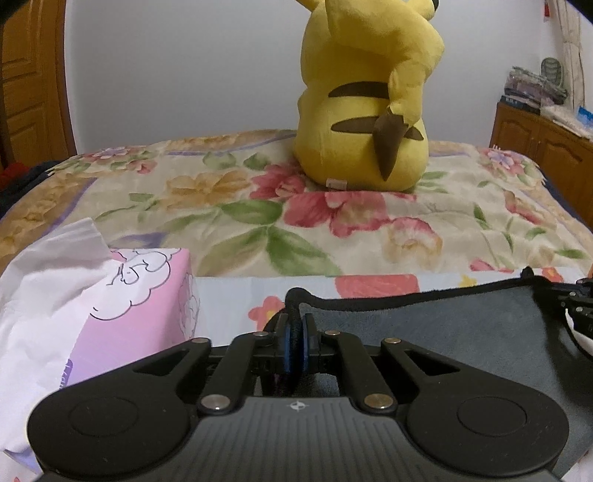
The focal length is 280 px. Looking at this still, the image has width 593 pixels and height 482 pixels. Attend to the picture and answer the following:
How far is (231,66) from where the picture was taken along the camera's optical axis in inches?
41.67

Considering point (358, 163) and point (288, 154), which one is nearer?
point (358, 163)

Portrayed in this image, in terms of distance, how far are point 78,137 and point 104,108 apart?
0.260 meters

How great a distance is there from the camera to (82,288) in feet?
0.380

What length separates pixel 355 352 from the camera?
87mm

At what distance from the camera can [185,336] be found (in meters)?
0.150

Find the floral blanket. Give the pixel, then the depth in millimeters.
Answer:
(222, 207), 360 millimeters

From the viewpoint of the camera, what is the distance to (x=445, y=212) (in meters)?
0.387

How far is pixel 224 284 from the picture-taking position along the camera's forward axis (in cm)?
22.1

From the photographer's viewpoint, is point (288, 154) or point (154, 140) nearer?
point (288, 154)

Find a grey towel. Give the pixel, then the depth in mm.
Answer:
(437, 326), 183 mm

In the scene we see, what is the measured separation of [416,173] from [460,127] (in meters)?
1.391

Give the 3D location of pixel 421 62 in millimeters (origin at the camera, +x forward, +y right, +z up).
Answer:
(280, 168, 267)

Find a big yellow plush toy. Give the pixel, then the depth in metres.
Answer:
(367, 96), 0.343 metres

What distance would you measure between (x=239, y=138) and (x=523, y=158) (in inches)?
35.62

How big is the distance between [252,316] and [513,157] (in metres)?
0.956

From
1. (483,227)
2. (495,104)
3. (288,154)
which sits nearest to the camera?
(483,227)

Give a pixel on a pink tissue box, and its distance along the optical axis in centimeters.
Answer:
(141, 308), 12.0 centimeters

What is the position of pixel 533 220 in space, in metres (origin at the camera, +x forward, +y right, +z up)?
(0.407, 0.480, 0.075)

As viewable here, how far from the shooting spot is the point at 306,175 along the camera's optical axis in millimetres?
449

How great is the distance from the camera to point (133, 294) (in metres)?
0.125
